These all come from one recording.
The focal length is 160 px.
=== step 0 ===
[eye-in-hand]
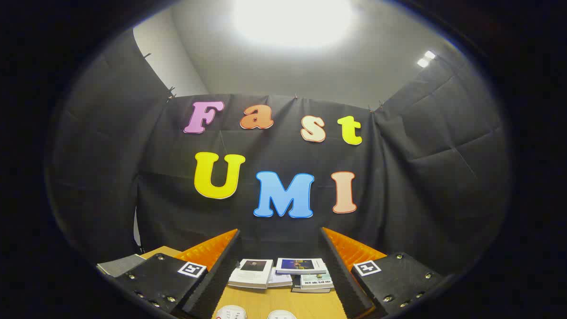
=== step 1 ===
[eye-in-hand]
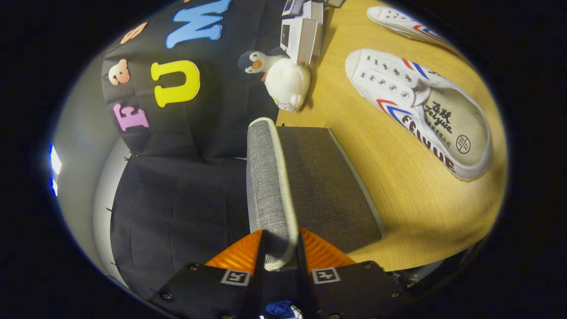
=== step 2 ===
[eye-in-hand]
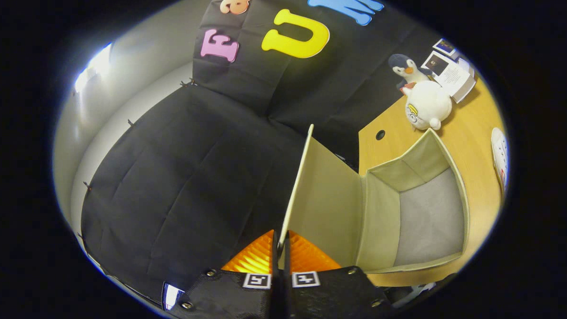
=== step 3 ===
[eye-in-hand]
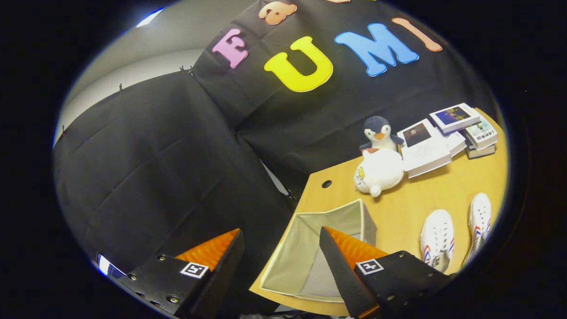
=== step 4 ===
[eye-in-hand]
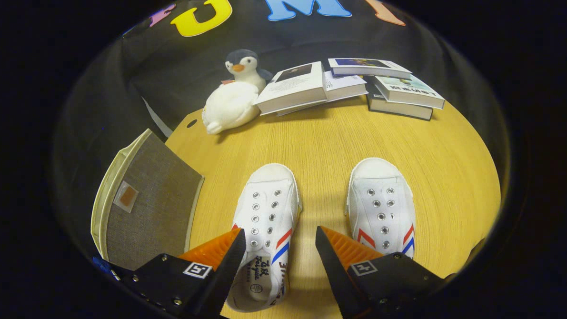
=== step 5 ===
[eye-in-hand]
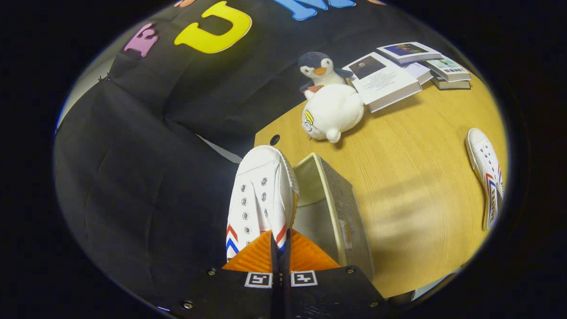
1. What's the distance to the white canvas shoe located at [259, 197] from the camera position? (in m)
0.144 metres.
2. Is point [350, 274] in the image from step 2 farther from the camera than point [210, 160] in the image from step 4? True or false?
False.
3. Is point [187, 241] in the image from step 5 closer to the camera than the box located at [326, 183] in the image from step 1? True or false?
False.
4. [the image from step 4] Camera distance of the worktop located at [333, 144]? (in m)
0.274 metres.
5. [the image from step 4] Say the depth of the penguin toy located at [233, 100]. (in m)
0.349 metres.
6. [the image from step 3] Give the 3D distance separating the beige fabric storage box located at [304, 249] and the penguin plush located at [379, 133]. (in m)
0.501 metres.
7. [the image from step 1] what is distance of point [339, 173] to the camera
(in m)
0.233 metres.
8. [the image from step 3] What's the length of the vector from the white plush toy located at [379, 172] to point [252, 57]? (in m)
0.944 metres.
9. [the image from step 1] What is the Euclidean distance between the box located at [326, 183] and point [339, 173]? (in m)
0.036 metres.
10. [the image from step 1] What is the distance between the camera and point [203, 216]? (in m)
0.770 metres.
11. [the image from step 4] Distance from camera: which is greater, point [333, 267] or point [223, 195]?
Point [223, 195].
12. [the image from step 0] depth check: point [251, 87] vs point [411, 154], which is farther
Point [251, 87].
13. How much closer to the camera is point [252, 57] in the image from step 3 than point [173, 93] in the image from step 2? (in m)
0.131 metres.
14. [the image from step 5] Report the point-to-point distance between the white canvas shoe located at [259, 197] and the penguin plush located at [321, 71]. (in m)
0.431 metres.
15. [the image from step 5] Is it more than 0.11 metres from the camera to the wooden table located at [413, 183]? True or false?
True.
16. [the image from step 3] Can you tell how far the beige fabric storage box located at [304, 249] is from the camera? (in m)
0.361 metres.
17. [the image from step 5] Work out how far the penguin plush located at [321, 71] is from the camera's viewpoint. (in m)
0.377 metres.
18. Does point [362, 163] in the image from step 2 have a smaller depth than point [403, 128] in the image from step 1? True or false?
False.
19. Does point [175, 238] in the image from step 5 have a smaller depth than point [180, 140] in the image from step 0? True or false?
True.
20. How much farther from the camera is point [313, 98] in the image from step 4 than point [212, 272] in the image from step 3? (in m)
0.237 metres.
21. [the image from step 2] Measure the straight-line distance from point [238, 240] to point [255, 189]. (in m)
0.302 metres.
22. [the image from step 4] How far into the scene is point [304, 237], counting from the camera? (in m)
0.188 metres.
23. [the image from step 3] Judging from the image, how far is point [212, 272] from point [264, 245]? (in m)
0.973 metres.
